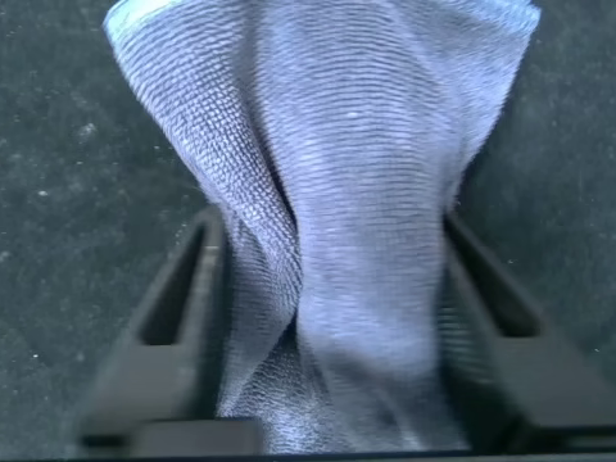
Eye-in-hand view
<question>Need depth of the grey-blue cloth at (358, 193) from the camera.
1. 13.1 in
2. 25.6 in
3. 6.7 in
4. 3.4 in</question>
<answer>4. 3.4 in</answer>
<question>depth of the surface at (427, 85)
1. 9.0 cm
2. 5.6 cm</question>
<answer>1. 9.0 cm</answer>
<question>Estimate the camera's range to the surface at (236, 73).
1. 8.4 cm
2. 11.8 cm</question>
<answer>1. 8.4 cm</answer>
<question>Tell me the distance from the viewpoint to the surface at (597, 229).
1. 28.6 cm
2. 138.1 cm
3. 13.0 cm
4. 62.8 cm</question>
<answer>3. 13.0 cm</answer>
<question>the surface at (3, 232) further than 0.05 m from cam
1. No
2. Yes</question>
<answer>2. Yes</answer>
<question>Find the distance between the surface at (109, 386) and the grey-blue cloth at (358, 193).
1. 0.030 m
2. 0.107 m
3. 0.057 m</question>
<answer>3. 0.057 m</answer>
